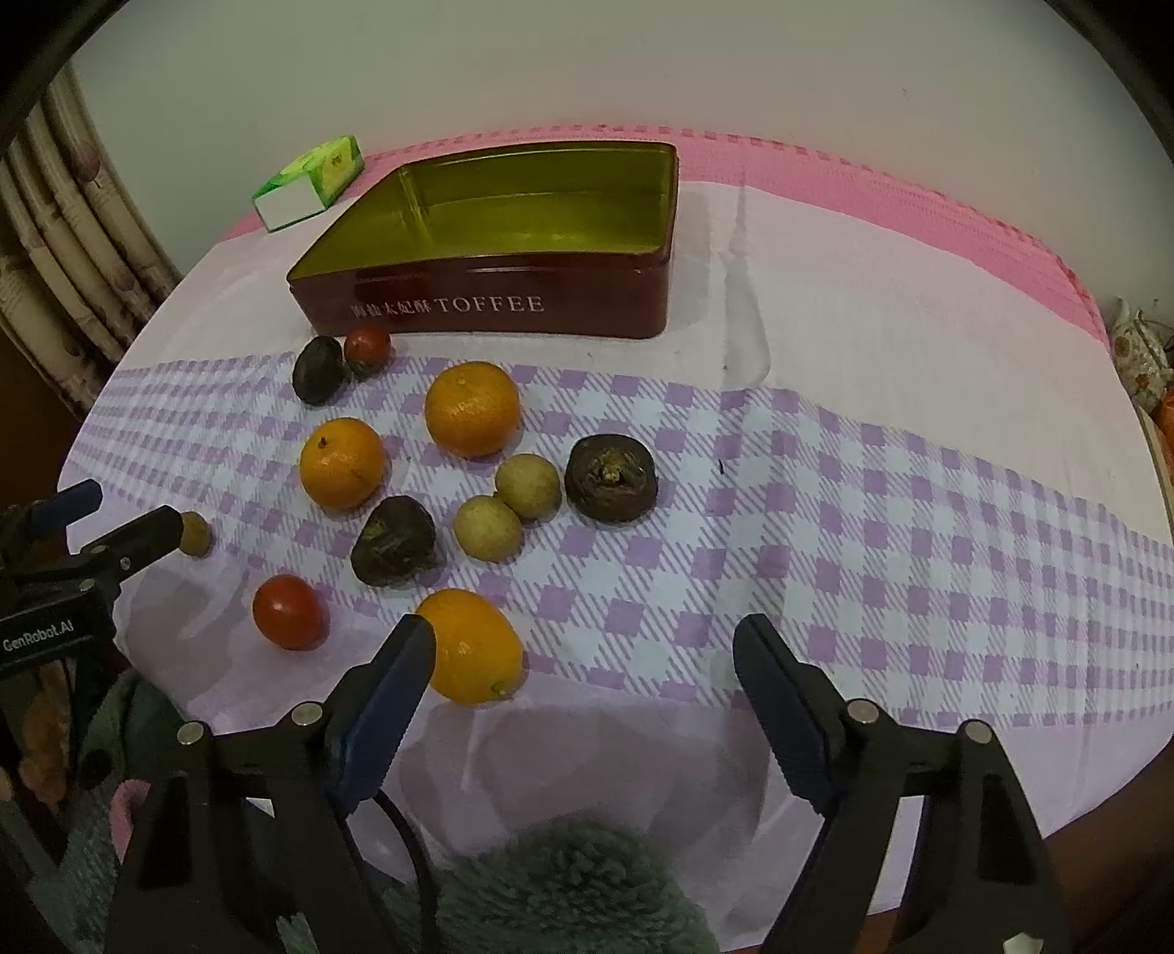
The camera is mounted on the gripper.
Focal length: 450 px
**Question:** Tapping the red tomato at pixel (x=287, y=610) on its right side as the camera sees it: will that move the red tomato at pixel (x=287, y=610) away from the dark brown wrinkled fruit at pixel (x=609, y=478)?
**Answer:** Yes.

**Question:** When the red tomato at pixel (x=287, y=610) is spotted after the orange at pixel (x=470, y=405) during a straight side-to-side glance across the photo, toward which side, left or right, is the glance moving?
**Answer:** Left.

